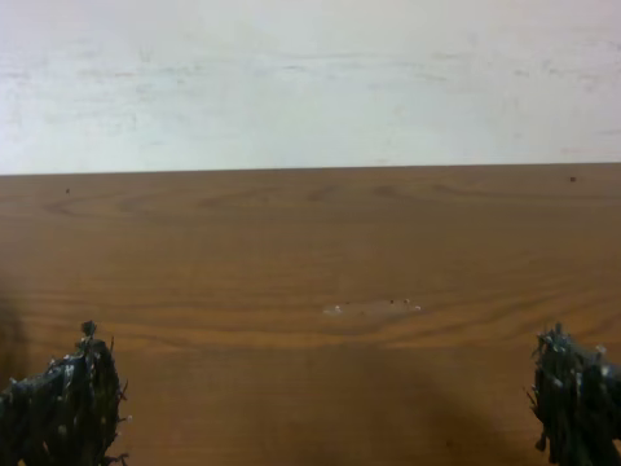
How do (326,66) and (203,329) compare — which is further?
(326,66)

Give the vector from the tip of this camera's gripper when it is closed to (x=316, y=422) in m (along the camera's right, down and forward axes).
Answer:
(0.002, 0.087, 0.174)

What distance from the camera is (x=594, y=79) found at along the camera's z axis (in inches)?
21.70

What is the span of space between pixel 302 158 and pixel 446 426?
42.7 centimetres

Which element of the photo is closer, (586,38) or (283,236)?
(283,236)

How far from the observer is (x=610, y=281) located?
368 mm

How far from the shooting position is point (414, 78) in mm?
551

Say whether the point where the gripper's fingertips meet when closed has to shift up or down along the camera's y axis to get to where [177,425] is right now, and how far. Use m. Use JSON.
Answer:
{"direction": "down", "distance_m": 0.091}

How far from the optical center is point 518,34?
52.4cm

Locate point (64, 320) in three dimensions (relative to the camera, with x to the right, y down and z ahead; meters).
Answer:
(-0.214, 0.076, 0.367)

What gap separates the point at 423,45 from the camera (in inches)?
20.95

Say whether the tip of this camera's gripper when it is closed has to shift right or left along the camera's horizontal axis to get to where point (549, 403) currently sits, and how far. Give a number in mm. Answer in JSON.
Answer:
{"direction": "right", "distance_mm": 47}

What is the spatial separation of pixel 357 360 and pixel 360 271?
109mm

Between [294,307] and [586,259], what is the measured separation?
0.937 feet

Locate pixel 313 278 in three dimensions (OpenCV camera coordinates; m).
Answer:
(0.003, 0.043, 0.395)

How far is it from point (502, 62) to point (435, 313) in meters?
0.38

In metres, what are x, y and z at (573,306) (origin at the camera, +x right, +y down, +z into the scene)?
(0.219, 0.061, 0.343)

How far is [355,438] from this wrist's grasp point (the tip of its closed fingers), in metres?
0.19

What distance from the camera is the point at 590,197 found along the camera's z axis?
503mm

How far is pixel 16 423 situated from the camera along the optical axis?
0.230 ft

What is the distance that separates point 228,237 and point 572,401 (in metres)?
0.41

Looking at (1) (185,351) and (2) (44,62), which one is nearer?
(1) (185,351)

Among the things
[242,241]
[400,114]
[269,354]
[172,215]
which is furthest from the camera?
[400,114]

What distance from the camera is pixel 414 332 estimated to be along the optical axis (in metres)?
0.33

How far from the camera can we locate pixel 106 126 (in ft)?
1.92

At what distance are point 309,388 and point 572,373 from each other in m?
0.23

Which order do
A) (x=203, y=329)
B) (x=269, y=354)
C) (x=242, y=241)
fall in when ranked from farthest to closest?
1. (x=242, y=241)
2. (x=203, y=329)
3. (x=269, y=354)
